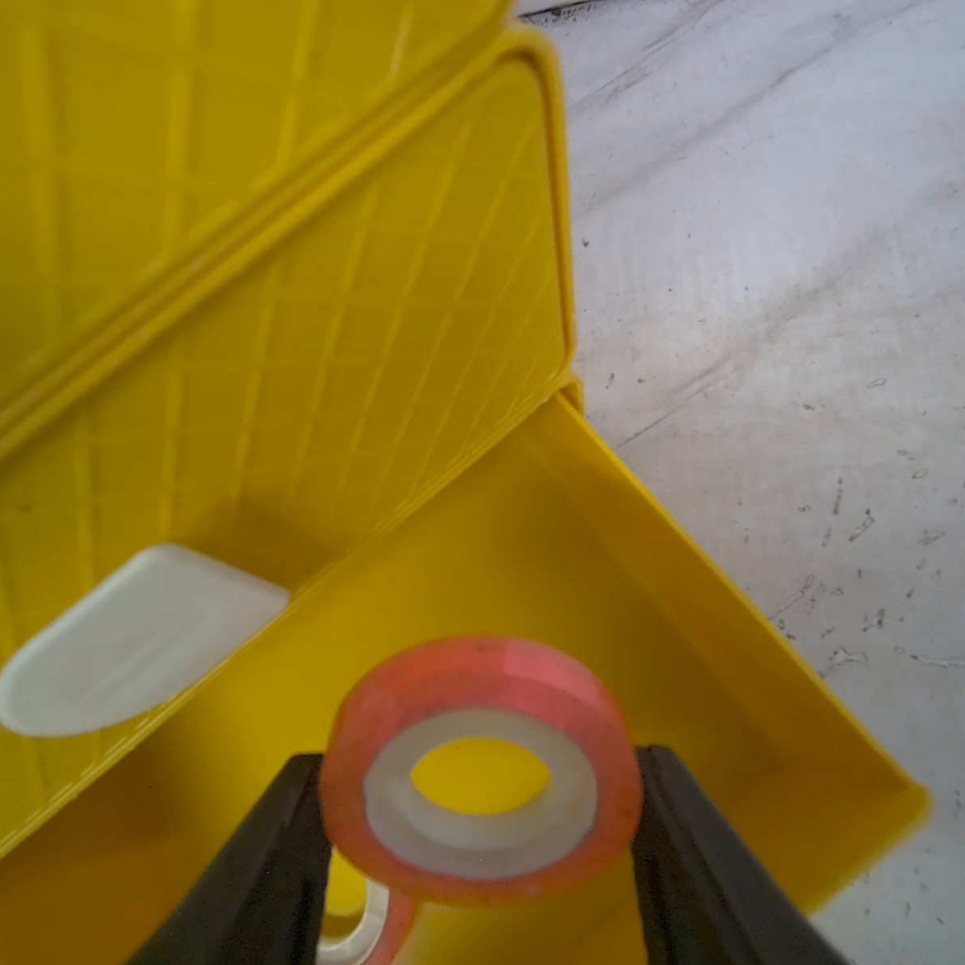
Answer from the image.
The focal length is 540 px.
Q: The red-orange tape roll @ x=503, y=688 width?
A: About 0.044 meters.
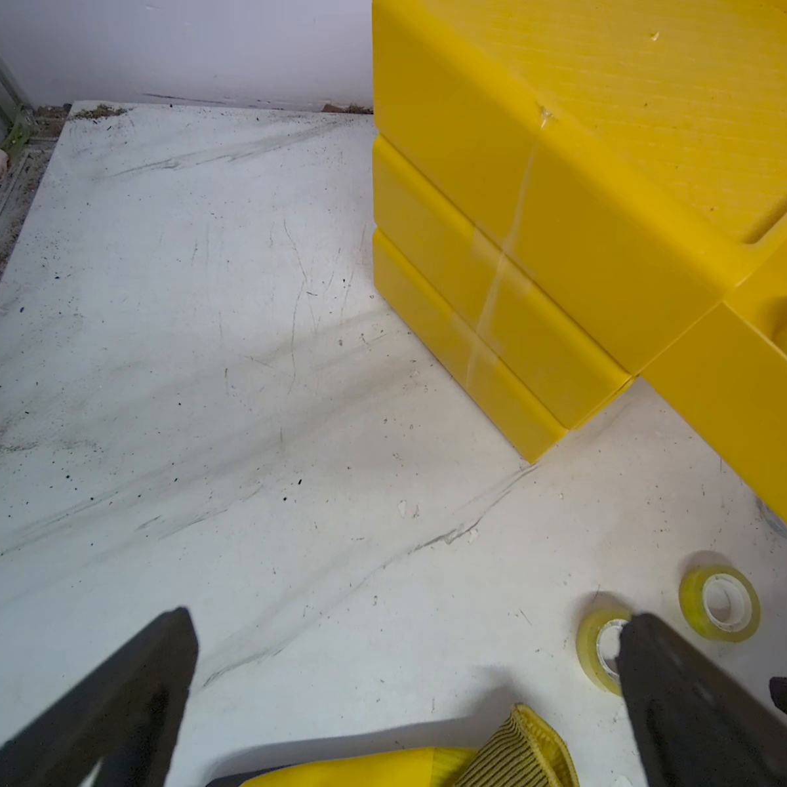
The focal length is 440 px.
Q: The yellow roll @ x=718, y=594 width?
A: About 0.052 meters.
